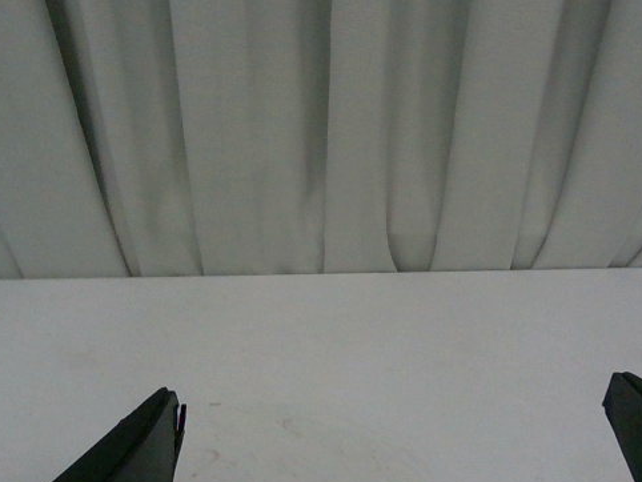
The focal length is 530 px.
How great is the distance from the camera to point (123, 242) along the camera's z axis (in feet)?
2.074

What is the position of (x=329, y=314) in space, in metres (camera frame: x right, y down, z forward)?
(0.010, 0.080, 0.571)

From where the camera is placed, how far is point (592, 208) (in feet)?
1.905

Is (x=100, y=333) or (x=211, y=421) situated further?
(x=100, y=333)

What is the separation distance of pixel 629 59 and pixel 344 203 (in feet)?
0.980

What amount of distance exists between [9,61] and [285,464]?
0.437 meters

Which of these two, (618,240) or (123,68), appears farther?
(618,240)

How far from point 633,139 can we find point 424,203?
216 mm

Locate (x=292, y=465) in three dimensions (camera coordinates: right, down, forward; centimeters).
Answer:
(-2.2, 17.1, 39.4)

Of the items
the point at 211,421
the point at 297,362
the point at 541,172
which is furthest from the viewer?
the point at 541,172

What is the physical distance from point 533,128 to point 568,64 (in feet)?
0.223

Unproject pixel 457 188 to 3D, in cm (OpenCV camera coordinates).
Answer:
(14.5, -5.5, 56.6)

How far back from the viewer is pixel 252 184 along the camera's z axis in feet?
1.863

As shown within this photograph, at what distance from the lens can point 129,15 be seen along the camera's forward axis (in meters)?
0.491

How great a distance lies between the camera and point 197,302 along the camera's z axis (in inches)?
23.52

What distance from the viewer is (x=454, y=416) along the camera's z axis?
0.436 metres

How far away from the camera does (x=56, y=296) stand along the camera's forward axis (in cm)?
61.6

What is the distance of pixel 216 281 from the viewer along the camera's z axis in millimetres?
638

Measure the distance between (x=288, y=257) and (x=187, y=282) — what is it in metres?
0.126

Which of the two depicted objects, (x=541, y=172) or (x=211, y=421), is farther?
(x=541, y=172)

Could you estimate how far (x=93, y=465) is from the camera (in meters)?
0.078

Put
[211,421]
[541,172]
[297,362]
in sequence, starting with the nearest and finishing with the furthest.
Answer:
[211,421] < [297,362] < [541,172]

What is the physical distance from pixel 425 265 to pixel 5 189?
1.570 feet
